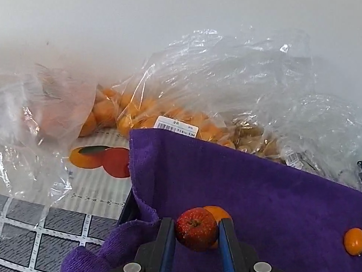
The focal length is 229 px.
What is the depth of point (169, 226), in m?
0.11
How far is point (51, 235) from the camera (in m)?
0.16
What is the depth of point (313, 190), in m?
0.29
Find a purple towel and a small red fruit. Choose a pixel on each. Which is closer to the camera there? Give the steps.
Purple towel: at (266, 190), depth ≈ 27.9 cm
Small red fruit: at (195, 233), depth ≈ 10.7 cm
Comparison: 10.7 < 27.9
Answer: small red fruit
